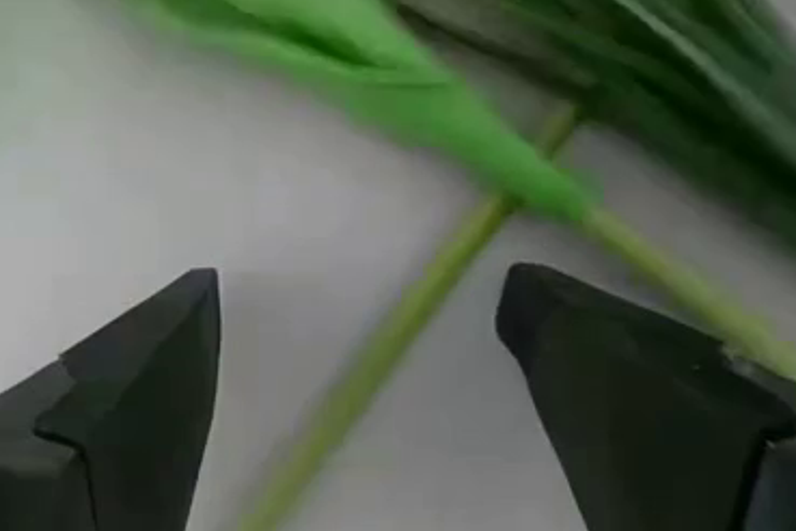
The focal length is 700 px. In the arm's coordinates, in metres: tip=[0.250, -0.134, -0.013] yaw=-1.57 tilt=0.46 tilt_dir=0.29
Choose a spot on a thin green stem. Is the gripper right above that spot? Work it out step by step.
Thin green stem: pixel (363, 383)
Going straight down, the gripper lands at: (363, 305)
Gap right in the picture: about 0.000 m
Gap up in the picture: about -0.012 m
Picture right, in the arm's axes = (cos(yaw), sin(yaw)) = (cos(-1.57), sin(-1.57)) = (0.001, -1.000)
Picture up, in the arm's axes = (-sin(yaw), cos(yaw)) = (1.000, 0.001)
Move = gap right * picture right + gap up * picture up = 0.000 * (0.001, -1.000) + (-0.012) * (1.000, 0.001) = (-0.012, 0.000) m
Target = tip + move = (0.250, -0.134) + (-0.012, 0.000) = (0.238, -0.134) m
Length of the move = sqrt((-0.012)^2 + 0.000^2) = 0.012 m
Lined up (within 0.02 m)? 0.012 < 0.02, so yes
